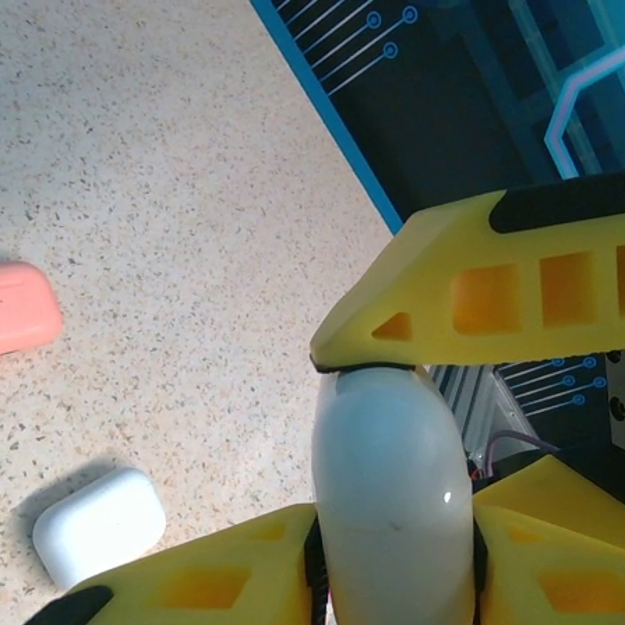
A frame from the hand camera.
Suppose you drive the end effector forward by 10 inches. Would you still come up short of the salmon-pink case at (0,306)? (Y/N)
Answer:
N
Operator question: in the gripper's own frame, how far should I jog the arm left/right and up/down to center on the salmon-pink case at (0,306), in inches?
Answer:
The in-plane displacement from the gripper axis to the salmon-pink case at (0,306) amounts to 7.3 inches to the left and 1.2 inches down.
